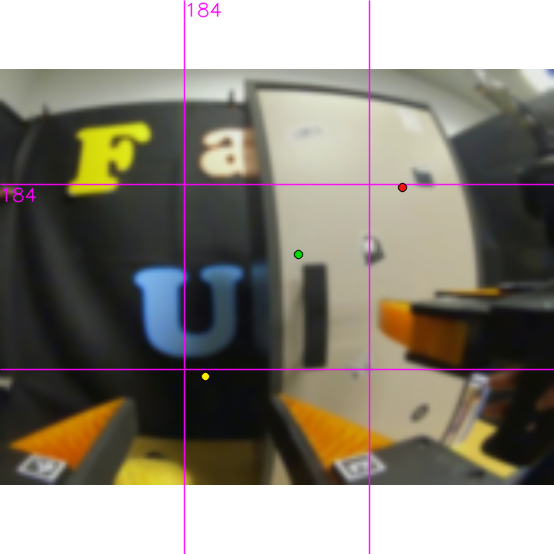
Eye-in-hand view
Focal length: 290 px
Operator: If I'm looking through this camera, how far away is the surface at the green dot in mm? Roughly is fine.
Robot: 366
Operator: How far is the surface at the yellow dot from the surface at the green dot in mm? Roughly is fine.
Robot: 599
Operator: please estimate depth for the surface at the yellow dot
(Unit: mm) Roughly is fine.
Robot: 777
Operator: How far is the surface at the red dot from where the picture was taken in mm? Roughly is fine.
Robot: 390
